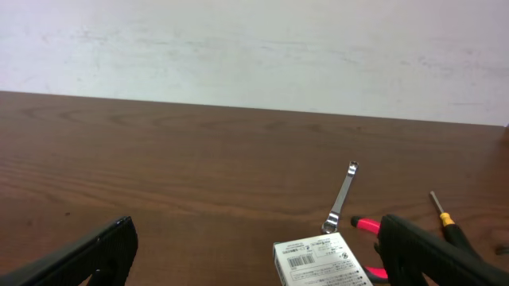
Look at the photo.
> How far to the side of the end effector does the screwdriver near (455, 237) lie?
Right by 9.2 inches
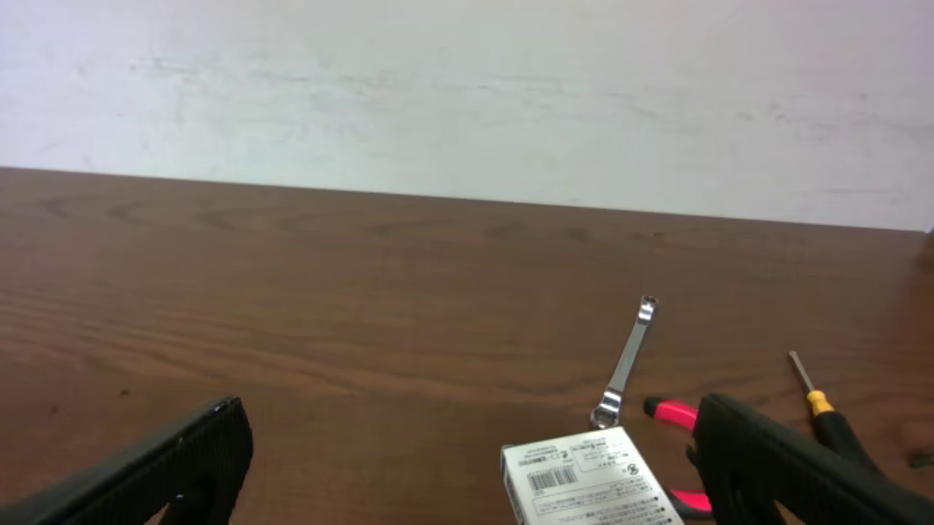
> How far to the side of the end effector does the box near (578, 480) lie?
Right by 2.4 inches
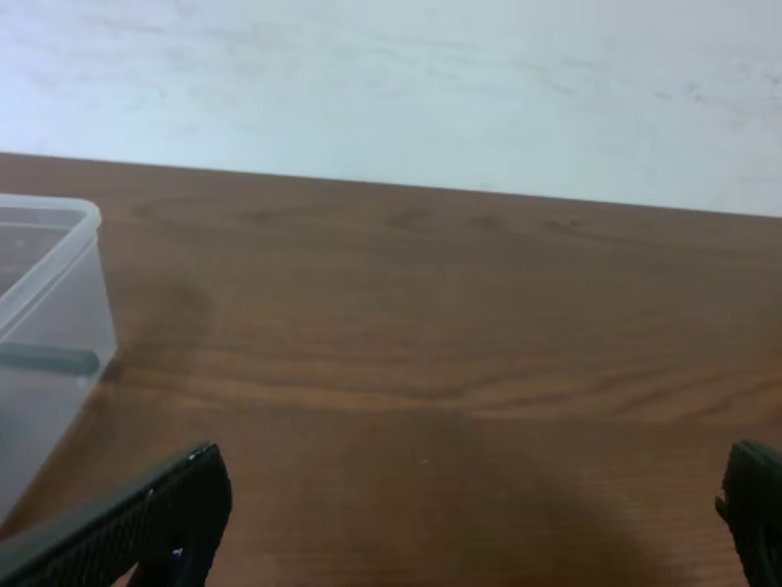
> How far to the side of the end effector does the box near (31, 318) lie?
Left by 7.8 inches
